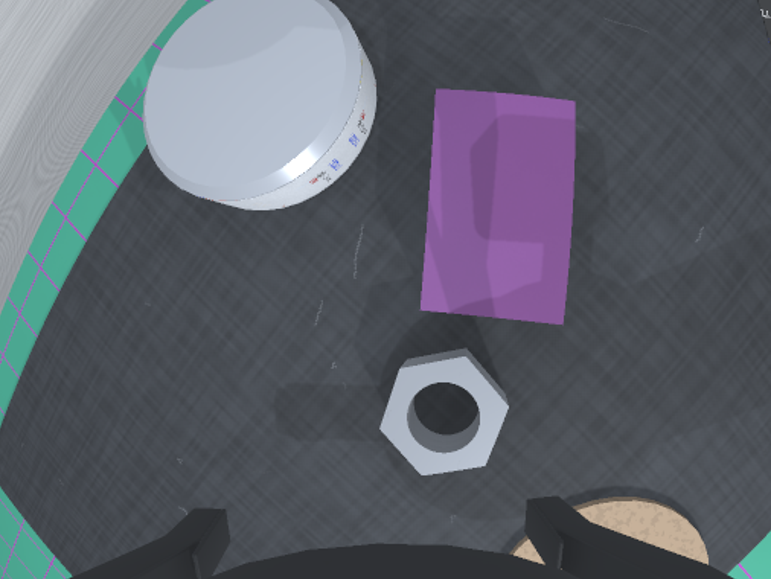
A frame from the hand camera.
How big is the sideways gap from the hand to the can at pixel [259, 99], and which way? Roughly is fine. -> 38 mm to the left
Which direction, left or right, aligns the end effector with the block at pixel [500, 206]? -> Right
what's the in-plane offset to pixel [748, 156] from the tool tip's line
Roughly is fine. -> 147 mm to the right, 118 mm up
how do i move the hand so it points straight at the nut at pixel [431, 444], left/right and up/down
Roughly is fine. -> 20 mm to the right, 6 mm up
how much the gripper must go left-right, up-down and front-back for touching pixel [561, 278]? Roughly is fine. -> 56 mm to the right, 64 mm up, 26 mm forward
